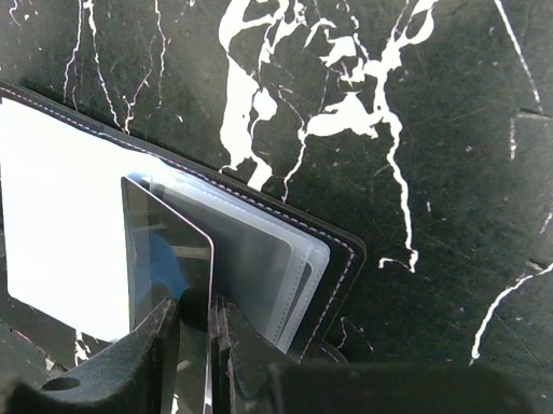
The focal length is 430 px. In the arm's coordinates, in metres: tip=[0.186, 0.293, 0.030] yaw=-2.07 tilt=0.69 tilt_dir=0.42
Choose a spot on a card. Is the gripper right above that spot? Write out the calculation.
Card: pixel (168, 252)
Going straight down, the gripper lands at: (204, 296)
Offset right in the image ≈ -0.016 m
Offset up in the image ≈ 0.013 m
Image right, in the arm's axes = (cos(yaw), sin(yaw)) = (cos(-2.07), sin(-2.07)) = (-0.479, -0.878)
Image up, in the arm's axes = (-sin(yaw), cos(yaw)) = (0.878, -0.479)
Move = offset right × image right + offset up × image up = -0.016 × (-0.479, -0.878) + 0.013 × (0.878, -0.479) = (0.019, 0.008) m
Target = tip + move = (0.186, 0.293) + (0.019, 0.008) = (0.205, 0.301) m
Length of the move = √(0.019² + 0.008²) = 0.021 m
Lined up (within 0.02 m)? 0.021 ≥ 0.02, so no
